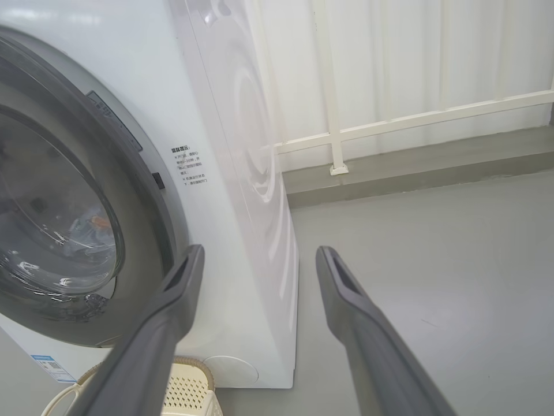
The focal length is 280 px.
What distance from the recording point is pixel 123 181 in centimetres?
28.5

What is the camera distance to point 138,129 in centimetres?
32.6

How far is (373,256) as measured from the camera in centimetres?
86.4

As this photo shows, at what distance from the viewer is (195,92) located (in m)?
0.291

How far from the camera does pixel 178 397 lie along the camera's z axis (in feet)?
1.717

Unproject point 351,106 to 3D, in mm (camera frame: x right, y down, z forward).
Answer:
(298, -410, 1217)

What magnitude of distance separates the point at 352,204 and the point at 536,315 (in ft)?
2.183

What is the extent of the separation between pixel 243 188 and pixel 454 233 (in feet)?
2.463

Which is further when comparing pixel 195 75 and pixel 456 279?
pixel 456 279

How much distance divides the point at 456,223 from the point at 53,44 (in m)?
1.038

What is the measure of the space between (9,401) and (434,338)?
3.461 feet

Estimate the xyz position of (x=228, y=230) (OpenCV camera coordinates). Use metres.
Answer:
(-0.064, 0.029, 0.358)

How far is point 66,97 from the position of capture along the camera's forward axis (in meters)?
0.250

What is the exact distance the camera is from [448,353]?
21.68 inches

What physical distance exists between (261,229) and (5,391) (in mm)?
882

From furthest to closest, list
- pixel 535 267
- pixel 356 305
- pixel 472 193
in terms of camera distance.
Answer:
pixel 472 193
pixel 535 267
pixel 356 305

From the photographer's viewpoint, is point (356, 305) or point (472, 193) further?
point (472, 193)

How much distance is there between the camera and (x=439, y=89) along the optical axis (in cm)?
115.7

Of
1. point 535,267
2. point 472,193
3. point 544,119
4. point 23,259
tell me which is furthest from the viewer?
point 544,119

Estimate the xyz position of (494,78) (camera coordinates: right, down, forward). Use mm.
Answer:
(797, -474, 1124)

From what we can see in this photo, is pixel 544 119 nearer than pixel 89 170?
No

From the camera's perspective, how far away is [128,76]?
285 millimetres

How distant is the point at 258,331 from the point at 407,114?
43.42 inches
